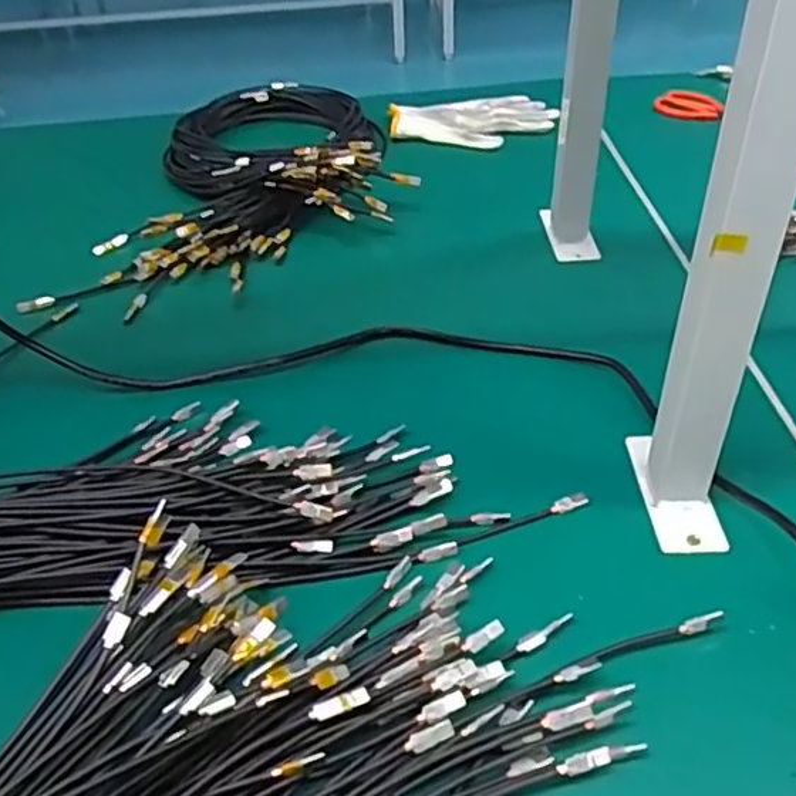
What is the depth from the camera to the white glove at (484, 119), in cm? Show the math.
Opposite edges: (389, 130), (559, 119)
Physical span parallel to the image plane: about 20.4 cm
Span in the image = sqrt((559 - 389)^2 + (130 - 119)^2) = 170 px
Focal length: about 810 px
Depth = focal length * physical span / span in the image = 810 * 20.4 / 170 = 97.2 cm
